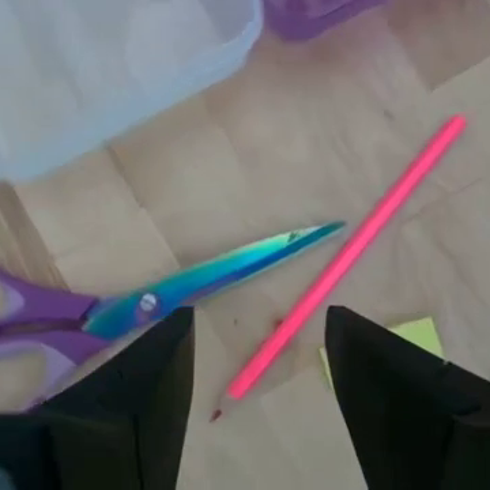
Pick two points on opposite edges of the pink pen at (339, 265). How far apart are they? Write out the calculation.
True size ≈ 17.7 cm
Opposite edges: (212, 419), (462, 117)
Size in pixels = √((462 - 212)² + (419 - 117)²) = 392 px
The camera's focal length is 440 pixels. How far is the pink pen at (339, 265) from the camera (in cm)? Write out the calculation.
Depth = focal length · true size / size in pixels = 440 · 17.7 / 392 = 19.9 cm
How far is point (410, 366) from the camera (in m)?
0.072
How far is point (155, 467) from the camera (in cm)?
6.8
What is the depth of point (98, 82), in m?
0.199
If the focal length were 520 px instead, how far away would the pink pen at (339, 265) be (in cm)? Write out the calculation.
Depth = focal length · true size / size in pixels = 520 · 17.7 / 392 = 23.5 cm
